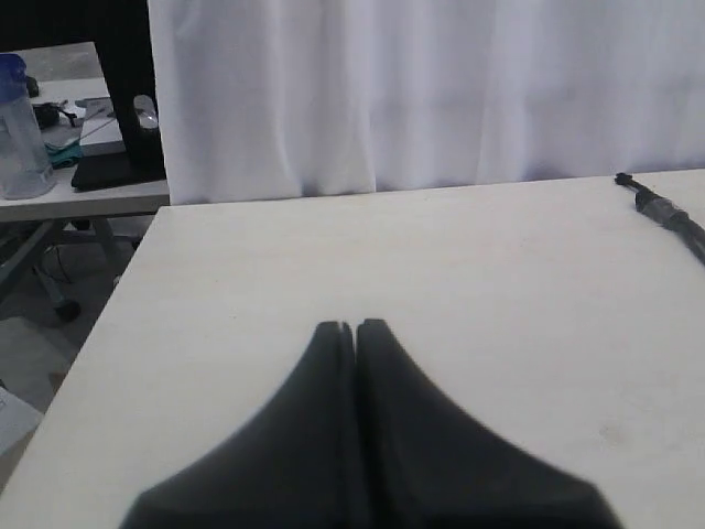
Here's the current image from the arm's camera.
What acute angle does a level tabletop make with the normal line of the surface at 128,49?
5°.
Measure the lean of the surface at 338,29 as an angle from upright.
2°.
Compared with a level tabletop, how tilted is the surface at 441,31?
87°.
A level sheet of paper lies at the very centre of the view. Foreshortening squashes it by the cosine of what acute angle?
57°.
